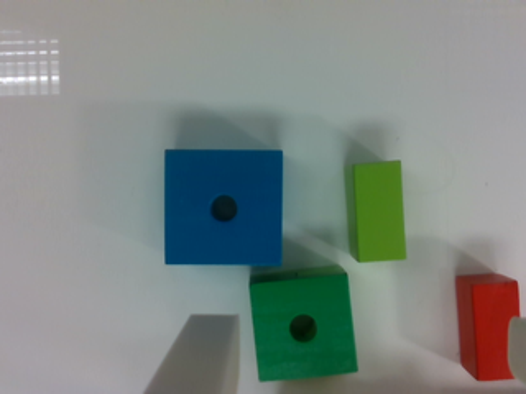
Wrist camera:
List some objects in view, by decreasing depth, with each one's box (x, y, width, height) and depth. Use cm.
green block with hole: [250, 266, 108, 115]; 32.8 cm
blue block: [164, 149, 119, 117]; 31.9 cm
red block: [455, 274, 64, 107]; 30.3 cm
green block with hole: [353, 161, 53, 102]; 30.0 cm

